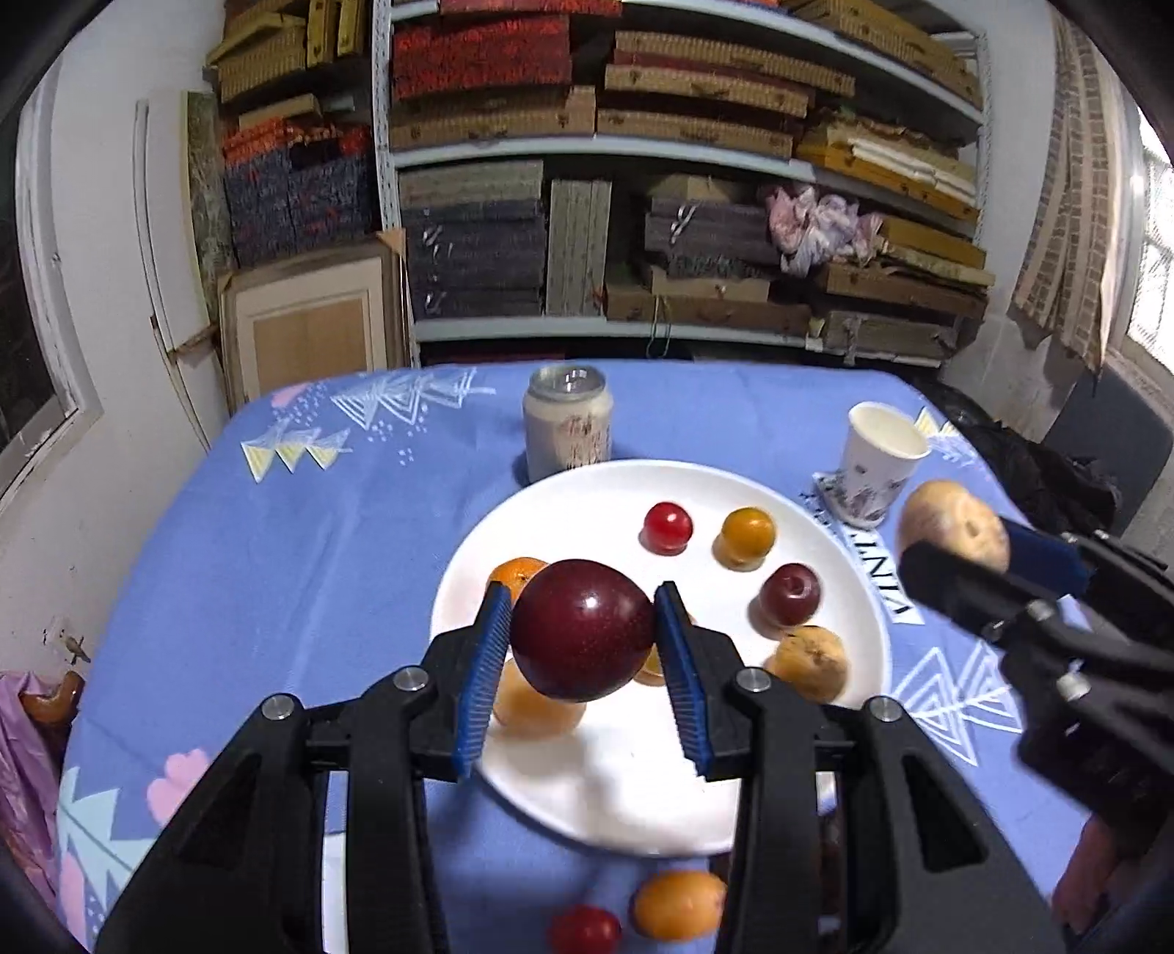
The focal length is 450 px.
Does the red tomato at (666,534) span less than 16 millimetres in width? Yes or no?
No.

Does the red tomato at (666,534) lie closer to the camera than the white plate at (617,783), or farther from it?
farther

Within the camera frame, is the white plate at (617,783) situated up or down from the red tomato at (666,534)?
down

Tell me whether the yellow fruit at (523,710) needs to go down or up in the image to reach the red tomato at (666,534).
up

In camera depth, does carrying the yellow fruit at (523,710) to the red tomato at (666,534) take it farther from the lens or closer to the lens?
farther

